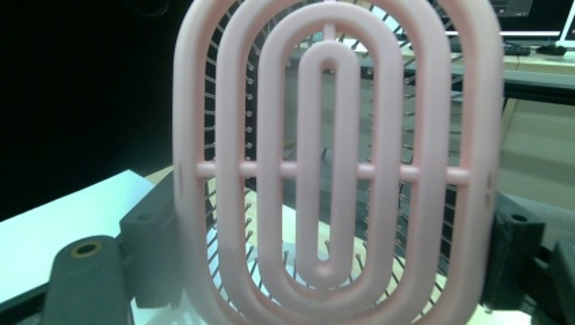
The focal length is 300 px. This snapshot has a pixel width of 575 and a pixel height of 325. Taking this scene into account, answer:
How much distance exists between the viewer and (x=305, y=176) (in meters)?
0.067

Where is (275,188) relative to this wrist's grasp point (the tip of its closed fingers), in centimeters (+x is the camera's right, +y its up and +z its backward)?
(-1.1, 0.0, 4.4)

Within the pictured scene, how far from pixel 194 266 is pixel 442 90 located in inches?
2.82

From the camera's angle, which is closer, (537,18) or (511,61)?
(511,61)

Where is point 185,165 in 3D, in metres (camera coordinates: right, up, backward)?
(-0.024, -0.001, -0.071)

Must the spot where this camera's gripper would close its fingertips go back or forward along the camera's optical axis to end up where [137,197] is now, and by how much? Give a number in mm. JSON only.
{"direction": "forward", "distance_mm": 295}

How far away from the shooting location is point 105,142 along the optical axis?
119.5cm

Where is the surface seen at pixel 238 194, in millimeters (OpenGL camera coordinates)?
(-12, -8, -70)

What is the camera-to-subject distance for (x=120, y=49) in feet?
3.775

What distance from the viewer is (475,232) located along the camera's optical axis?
68 mm

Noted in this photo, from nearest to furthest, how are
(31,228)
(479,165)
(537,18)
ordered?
(479,165)
(31,228)
(537,18)

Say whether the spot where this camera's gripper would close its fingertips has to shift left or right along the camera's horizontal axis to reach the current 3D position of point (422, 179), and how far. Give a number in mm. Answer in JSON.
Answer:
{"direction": "right", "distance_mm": 21}

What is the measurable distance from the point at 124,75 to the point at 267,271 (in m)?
1.345

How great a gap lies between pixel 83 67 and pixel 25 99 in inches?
8.42

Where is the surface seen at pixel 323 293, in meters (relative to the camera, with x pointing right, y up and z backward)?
(0.009, -0.032, -0.072)

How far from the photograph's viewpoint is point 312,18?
0.065 meters

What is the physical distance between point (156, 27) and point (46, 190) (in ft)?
2.506

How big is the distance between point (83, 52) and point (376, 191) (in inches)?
51.98

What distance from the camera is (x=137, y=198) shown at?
1.330ft

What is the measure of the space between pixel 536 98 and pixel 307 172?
858mm

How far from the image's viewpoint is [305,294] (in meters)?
0.072

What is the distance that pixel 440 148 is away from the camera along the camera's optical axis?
0.064 m

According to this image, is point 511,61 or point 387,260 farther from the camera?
point 511,61

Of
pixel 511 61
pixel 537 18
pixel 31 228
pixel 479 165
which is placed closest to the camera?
pixel 479 165

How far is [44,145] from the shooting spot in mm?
1037

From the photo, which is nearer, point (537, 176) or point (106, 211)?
point (106, 211)

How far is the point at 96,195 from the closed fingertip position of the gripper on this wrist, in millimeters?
414
